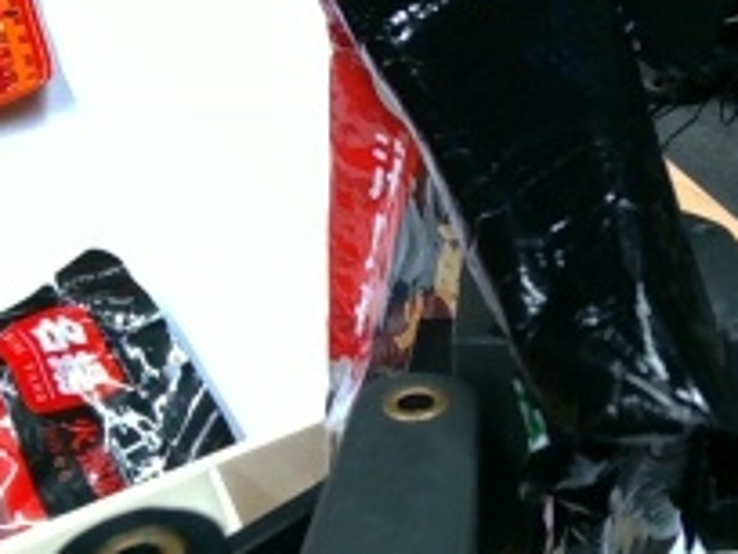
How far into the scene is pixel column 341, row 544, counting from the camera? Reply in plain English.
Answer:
That's 5.9 centimetres.
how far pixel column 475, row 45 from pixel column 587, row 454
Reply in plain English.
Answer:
The distance is about 4.6 centimetres.
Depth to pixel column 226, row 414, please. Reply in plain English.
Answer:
About 29.1 centimetres from the camera.
